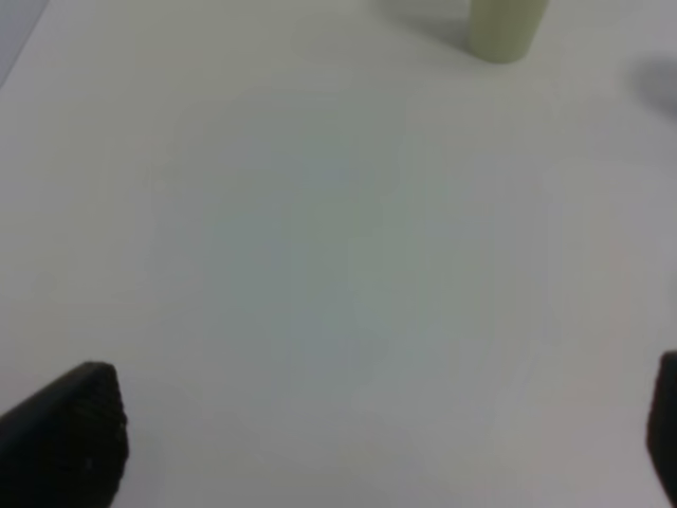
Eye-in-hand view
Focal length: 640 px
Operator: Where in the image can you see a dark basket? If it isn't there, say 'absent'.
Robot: absent
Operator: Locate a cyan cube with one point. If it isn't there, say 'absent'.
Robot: absent
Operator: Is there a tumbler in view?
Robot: Yes.
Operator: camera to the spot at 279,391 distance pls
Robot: 0.310 m.
